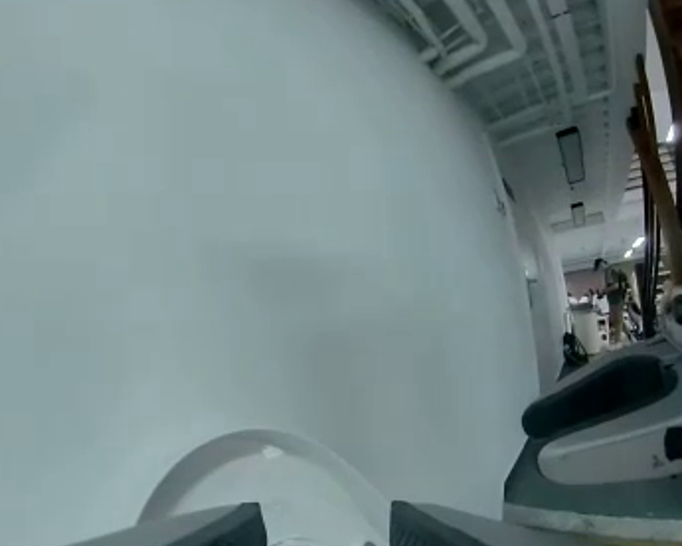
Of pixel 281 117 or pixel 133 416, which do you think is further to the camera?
pixel 281 117

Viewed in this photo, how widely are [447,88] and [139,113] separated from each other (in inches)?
79.75

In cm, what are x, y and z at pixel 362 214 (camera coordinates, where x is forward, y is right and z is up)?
(69.5, 4.9, 13.3)

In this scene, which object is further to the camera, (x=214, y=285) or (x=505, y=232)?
(x=505, y=232)

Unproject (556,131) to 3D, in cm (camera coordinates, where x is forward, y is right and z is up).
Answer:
(246.1, 194.8, 140.0)

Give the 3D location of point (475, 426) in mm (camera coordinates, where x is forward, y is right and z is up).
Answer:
(881, 471, -499)

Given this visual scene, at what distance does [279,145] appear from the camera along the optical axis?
22.51 inches

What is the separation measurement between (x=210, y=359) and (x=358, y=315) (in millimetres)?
310

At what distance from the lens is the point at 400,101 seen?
112.4 centimetres

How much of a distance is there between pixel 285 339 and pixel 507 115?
9.709ft

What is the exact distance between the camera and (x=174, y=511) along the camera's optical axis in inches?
8.46

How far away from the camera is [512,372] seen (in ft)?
4.397

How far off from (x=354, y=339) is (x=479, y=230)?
1.115m

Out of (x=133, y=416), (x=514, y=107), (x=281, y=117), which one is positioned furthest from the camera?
(x=514, y=107)

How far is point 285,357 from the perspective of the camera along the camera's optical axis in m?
0.426

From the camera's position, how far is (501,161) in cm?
251.5

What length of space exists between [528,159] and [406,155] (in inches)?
108.83

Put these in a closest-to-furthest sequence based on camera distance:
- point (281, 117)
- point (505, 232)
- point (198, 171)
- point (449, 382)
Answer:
point (198, 171), point (281, 117), point (449, 382), point (505, 232)

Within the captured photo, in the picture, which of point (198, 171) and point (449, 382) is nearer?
point (198, 171)

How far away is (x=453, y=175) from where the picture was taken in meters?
1.323

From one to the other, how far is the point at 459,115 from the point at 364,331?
181.0cm

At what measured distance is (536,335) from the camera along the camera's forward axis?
2.009m

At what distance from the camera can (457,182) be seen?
1.333 meters
